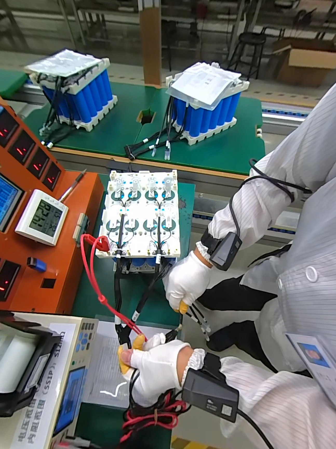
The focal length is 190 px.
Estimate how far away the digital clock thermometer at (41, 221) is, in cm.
45.8
